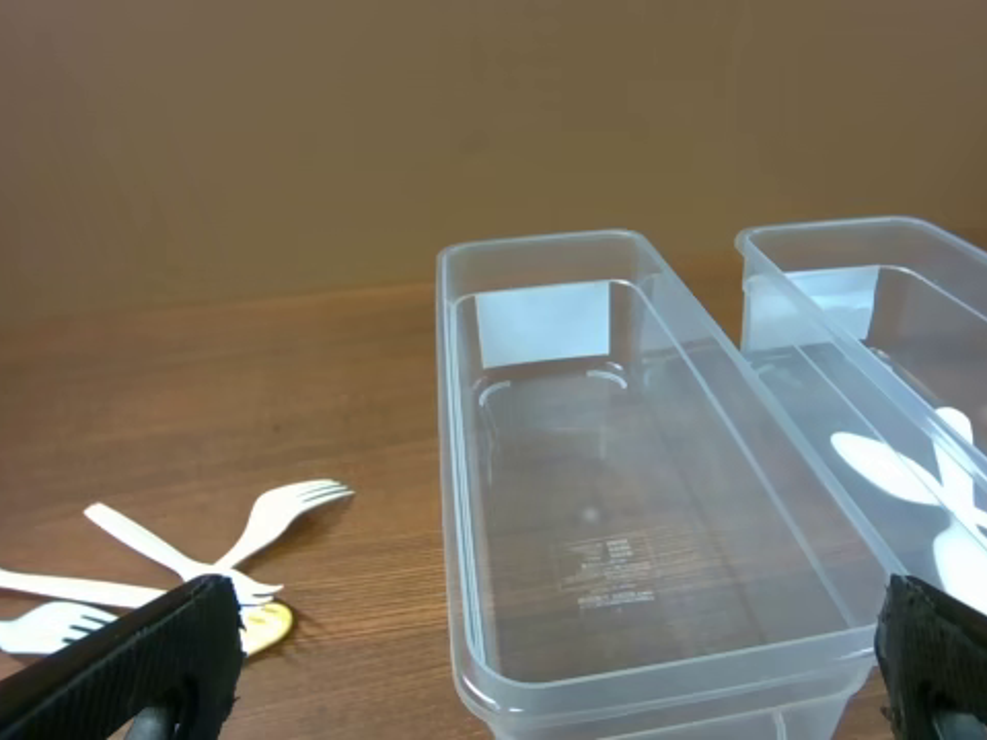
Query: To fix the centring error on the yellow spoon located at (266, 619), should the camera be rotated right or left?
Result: left
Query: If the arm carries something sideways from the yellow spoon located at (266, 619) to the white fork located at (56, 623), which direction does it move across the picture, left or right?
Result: left
